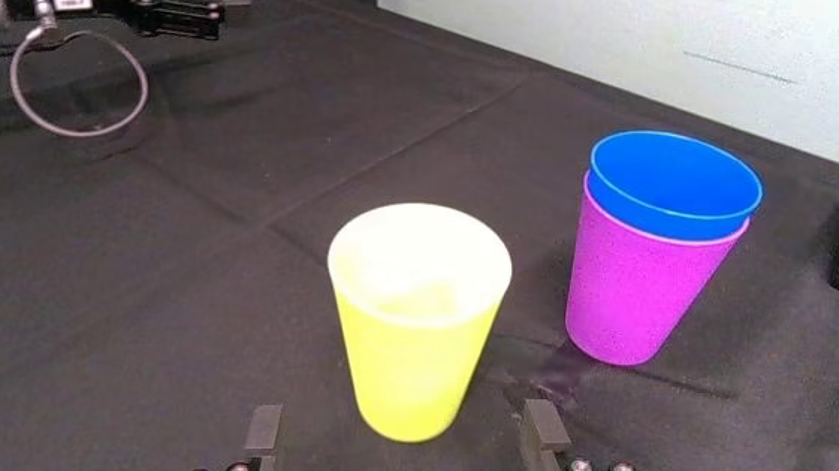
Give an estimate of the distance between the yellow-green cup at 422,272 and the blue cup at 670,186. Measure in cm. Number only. 12.3
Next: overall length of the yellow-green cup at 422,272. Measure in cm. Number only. 9.2
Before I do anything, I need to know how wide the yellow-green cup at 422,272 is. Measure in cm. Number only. 5.6
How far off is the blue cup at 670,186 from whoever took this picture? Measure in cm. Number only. 26.4
